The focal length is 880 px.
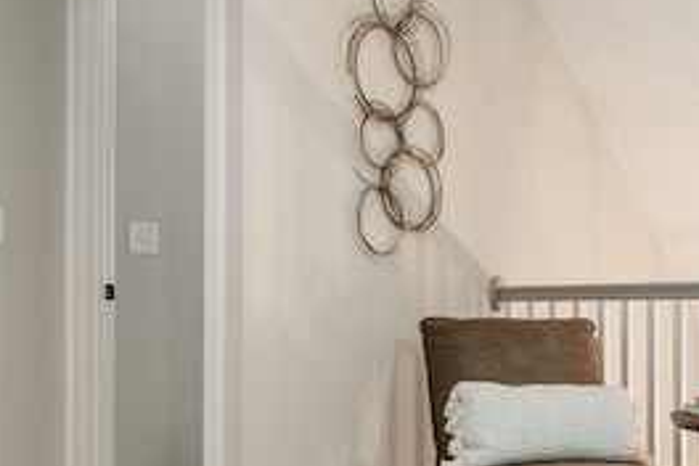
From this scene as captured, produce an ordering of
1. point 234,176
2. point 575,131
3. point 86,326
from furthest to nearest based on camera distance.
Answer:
1. point 575,131
2. point 86,326
3. point 234,176

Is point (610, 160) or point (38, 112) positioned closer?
point (38, 112)

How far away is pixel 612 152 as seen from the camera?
417 cm

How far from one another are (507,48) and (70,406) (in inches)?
85.8

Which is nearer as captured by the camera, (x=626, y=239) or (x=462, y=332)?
(x=462, y=332)

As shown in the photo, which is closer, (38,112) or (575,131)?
(38,112)

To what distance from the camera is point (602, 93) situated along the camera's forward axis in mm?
3992

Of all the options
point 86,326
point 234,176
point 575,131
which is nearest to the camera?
point 234,176

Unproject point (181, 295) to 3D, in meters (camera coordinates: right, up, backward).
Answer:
(-0.68, -0.26, -3.71)

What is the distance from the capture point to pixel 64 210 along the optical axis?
10.9ft

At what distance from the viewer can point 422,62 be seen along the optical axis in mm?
3208

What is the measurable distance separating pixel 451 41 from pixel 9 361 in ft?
6.38

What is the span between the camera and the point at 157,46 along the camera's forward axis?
12.2 ft

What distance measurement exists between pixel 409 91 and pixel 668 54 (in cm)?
128

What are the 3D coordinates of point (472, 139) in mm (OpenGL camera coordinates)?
(479, 354, -3399)

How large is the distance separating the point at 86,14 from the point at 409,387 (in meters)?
1.76

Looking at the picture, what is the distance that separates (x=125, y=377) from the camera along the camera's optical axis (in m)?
3.52

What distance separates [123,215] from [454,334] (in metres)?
1.43

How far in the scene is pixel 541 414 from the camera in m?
2.50

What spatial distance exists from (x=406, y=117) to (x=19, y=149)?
134 cm

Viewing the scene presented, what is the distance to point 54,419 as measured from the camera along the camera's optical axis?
10.6ft

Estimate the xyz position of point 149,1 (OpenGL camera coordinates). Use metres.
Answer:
(-0.78, 0.91, -3.70)

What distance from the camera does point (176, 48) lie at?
3.79 metres
